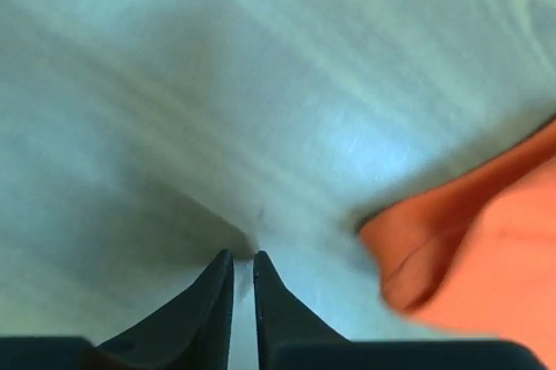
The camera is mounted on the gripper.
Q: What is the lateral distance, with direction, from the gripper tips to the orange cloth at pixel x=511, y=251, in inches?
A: Right 3.3 in
